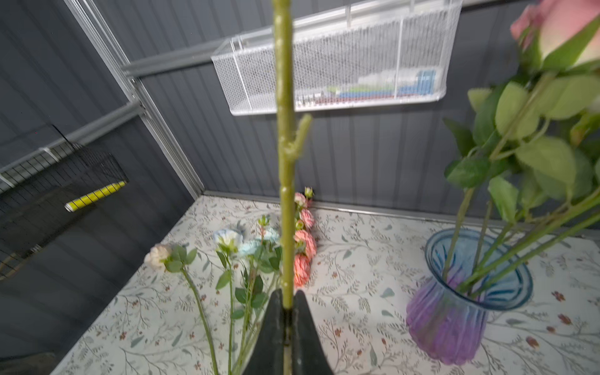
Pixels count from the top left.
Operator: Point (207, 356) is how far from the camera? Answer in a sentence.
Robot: From the lens, point (207, 356) is about 448 mm away.
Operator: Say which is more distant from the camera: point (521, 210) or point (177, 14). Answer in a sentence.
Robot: Between point (177, 14) and point (521, 210), the one that lies farther from the camera is point (177, 14).
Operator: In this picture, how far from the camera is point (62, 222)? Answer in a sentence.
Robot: Point (62, 222) has a depth from the camera of 436 mm.
